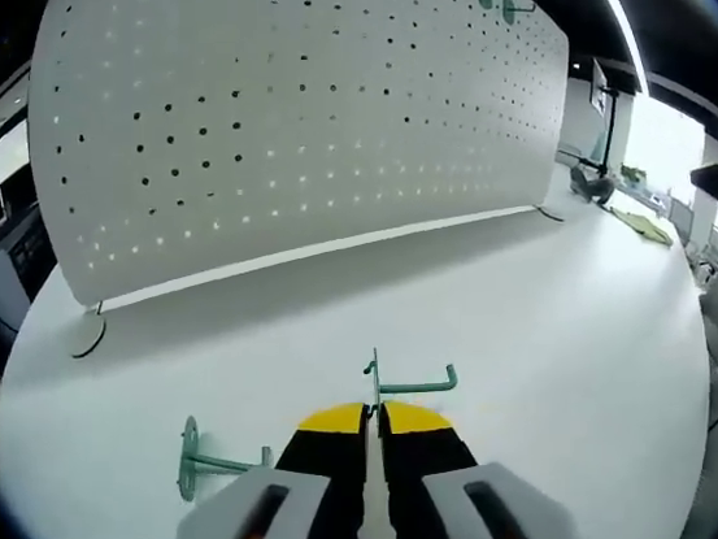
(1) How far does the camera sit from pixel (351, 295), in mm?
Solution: Approx. 215mm
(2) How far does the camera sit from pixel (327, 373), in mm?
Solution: Approx. 153mm
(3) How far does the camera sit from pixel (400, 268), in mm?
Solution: Approx. 249mm
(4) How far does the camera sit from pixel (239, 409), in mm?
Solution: Approx. 127mm
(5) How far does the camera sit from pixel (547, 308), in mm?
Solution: Approx. 204mm
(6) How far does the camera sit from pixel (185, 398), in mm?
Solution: Approx. 127mm
